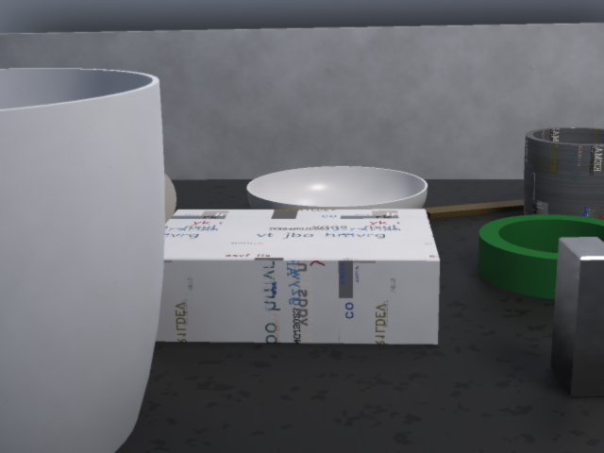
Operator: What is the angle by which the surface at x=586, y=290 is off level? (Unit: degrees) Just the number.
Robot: 90
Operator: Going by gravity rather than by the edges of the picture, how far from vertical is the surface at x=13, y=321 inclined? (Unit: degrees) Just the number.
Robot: 6
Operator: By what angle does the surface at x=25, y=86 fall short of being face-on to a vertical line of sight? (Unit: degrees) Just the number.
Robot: 90
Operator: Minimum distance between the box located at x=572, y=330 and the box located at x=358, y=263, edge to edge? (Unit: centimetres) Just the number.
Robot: 5.6
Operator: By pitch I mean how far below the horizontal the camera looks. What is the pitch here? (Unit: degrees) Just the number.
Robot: 16
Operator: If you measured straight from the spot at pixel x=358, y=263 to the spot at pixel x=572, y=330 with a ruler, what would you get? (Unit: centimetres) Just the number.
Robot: 10.6
